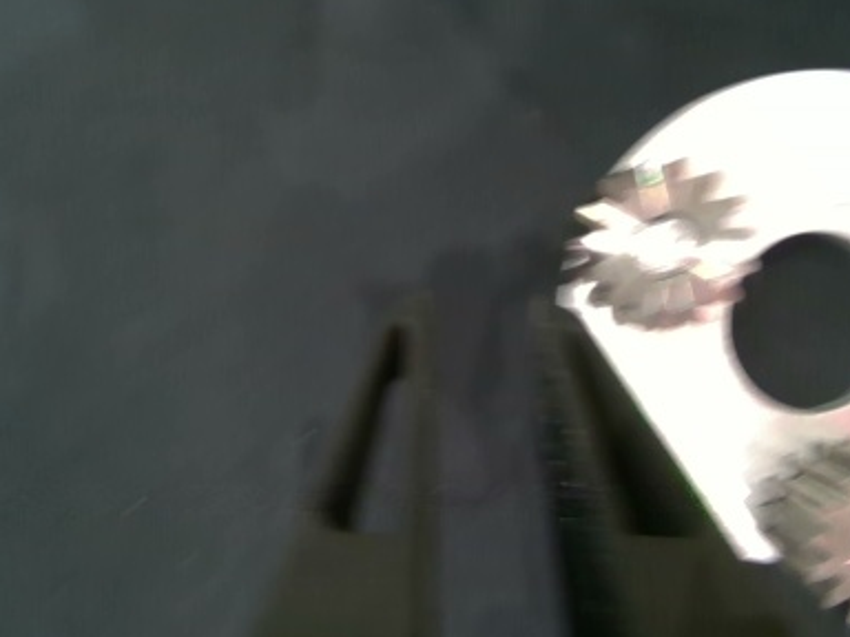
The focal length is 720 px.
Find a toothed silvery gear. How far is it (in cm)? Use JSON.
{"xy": [651, 266], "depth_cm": 19.2}
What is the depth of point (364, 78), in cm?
19.9
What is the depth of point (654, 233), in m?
0.190
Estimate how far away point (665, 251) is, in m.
0.191
